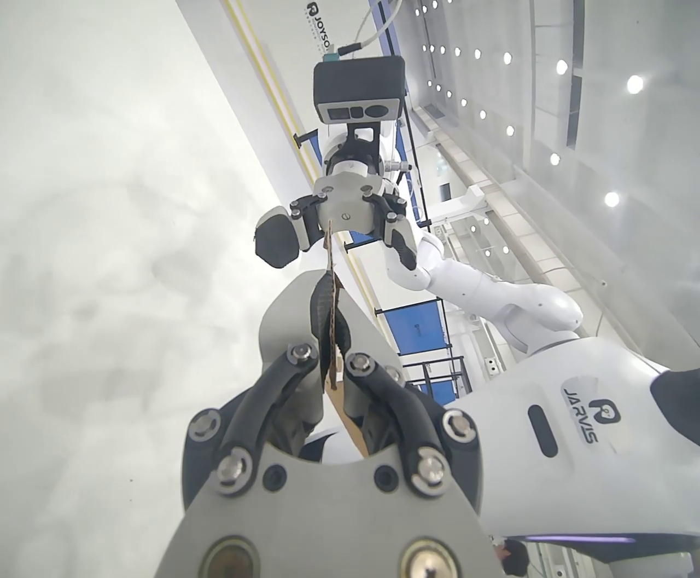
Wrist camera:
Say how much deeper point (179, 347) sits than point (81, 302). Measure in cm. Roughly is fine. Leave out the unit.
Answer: 9
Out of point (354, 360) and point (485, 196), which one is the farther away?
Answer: point (485, 196)
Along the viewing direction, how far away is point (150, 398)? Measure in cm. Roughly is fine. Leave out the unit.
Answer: 26
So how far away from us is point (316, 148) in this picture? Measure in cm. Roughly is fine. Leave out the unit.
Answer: 292
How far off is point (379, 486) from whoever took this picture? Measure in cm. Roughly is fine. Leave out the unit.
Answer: 6
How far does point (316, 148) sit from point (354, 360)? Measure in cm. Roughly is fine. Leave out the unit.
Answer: 329
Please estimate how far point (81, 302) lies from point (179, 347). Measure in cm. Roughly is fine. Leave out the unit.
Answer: 11
